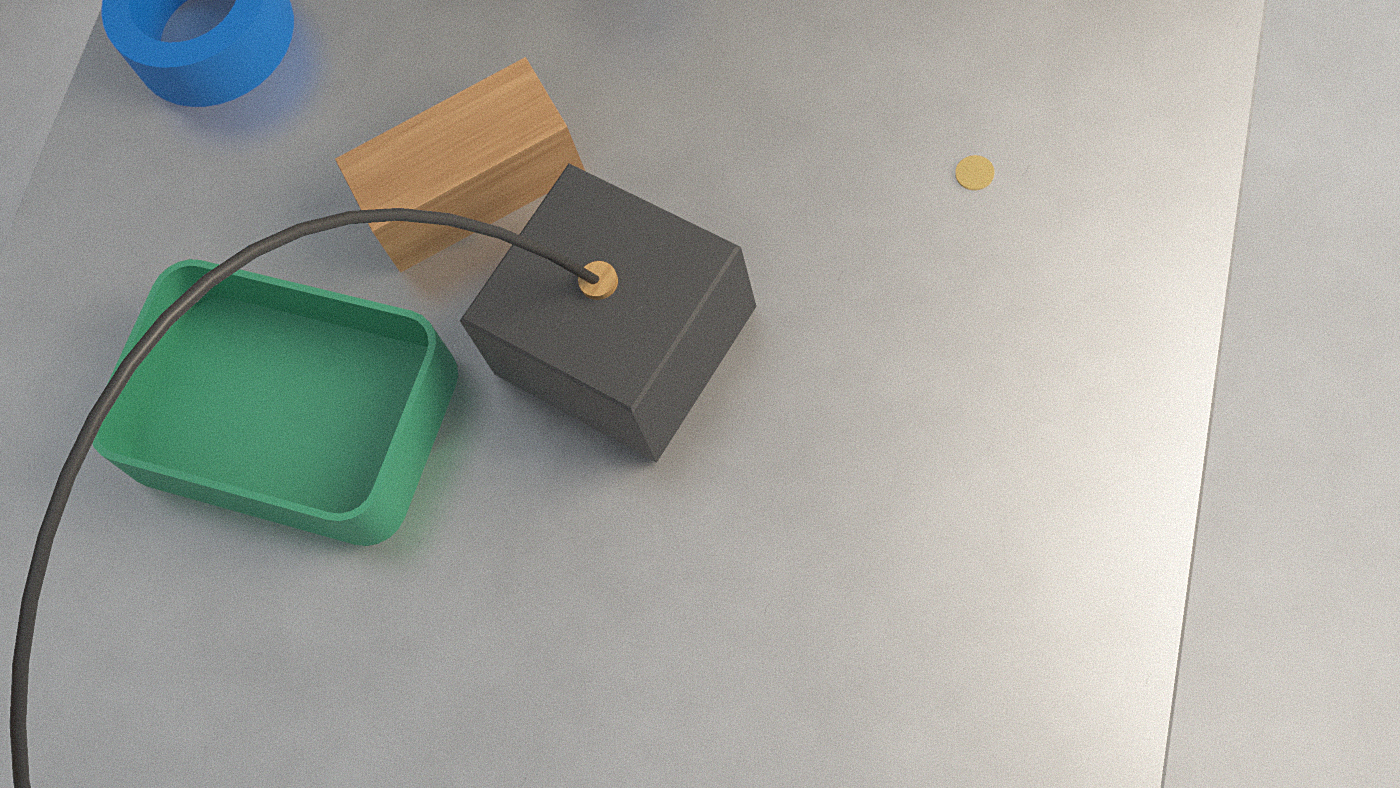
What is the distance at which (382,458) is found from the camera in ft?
3.322

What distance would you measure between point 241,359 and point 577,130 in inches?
10.08

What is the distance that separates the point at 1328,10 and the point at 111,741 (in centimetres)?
150.2

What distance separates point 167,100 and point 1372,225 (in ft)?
4.041

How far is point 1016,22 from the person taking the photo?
3.505 feet

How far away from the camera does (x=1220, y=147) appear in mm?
1015

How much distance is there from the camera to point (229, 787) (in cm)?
95.2

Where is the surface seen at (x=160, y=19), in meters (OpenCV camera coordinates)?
(-0.369, -0.256, 1.157)

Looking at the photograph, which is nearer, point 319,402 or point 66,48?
point 319,402

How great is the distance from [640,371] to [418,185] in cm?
20.2

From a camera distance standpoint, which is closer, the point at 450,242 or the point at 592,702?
the point at 592,702

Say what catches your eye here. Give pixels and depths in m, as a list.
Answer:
- coin (974, 172): 1.030 m
- block (462, 161): 1.021 m

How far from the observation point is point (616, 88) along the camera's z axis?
1092 mm

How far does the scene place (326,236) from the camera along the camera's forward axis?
3.546 feet

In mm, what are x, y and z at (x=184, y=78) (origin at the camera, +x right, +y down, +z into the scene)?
(-336, -206, 1101)

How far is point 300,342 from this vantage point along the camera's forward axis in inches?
41.36

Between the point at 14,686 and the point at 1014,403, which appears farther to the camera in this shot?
the point at 1014,403

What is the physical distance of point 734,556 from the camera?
0.961 metres
